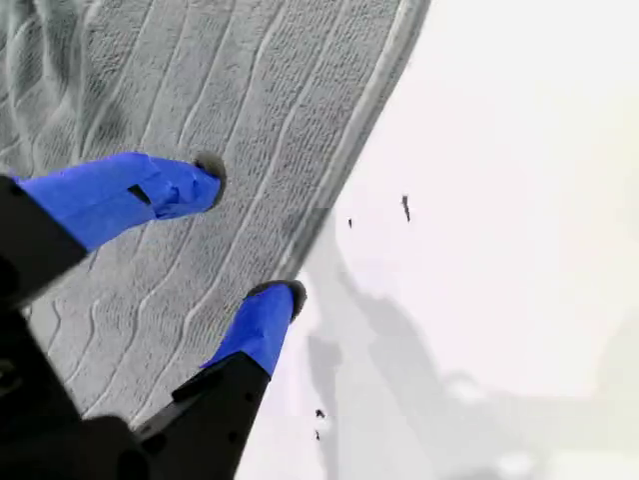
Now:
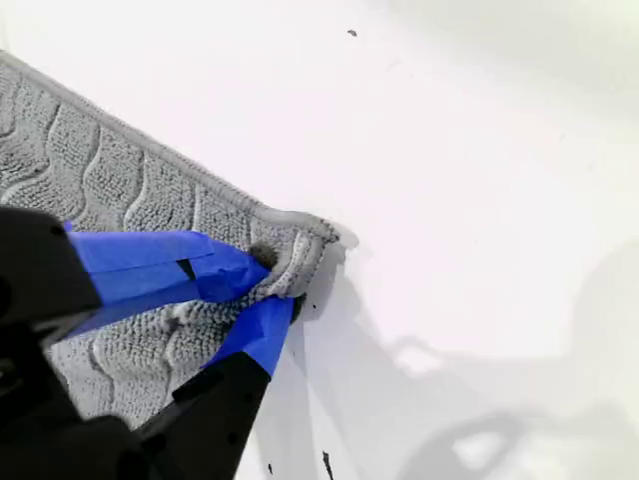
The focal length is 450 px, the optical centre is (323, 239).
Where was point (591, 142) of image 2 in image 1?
out of view
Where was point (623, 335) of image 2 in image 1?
out of view
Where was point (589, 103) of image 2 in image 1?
out of view
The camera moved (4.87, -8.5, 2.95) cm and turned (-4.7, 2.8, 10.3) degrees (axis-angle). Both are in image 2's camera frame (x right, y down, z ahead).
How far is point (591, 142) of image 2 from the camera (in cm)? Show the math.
In image 1: out of view, so can't triangulate
Depth ≈ 11.7 cm
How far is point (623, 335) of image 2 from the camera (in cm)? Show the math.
In image 1: out of view, so can't triangulate
Depth ≈ 11.8 cm
